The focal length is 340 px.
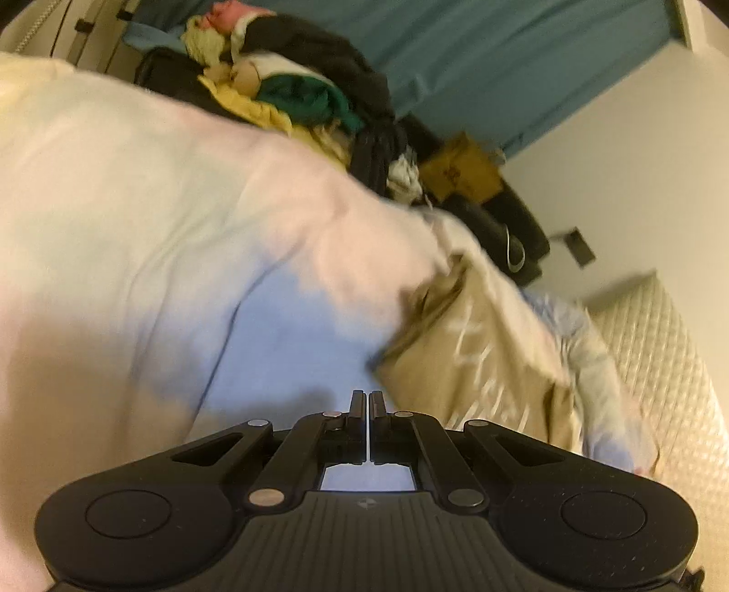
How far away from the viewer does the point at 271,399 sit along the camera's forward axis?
17.4cm

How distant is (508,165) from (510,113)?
32.7cm

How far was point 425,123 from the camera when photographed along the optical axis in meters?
1.323

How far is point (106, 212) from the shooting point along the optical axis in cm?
14.2

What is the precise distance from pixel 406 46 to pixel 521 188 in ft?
3.024

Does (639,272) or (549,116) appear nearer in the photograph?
(639,272)

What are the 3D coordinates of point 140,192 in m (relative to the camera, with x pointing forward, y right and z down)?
(0.164, -0.139, -0.076)

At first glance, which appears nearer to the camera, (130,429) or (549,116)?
(130,429)

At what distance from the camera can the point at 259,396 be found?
0.169 m

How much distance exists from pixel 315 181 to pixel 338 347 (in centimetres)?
15.8

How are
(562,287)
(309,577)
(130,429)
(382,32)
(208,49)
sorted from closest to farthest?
1. (309,577)
2. (130,429)
3. (208,49)
4. (382,32)
5. (562,287)

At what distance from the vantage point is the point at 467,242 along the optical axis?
1.544 feet

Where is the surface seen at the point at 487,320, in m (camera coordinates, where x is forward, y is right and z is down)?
(0.270, 0.098, 0.003)

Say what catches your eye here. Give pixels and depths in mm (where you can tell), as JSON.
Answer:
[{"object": "quilted mattress", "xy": [665, 355]}, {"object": "brown paper bag", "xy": [460, 169], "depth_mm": 1261}, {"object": "pale tie-dye garment", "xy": [173, 237]}]

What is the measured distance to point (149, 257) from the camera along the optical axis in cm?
15.5

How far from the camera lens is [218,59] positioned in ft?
2.101

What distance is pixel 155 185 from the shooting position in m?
0.174

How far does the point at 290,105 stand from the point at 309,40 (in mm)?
183
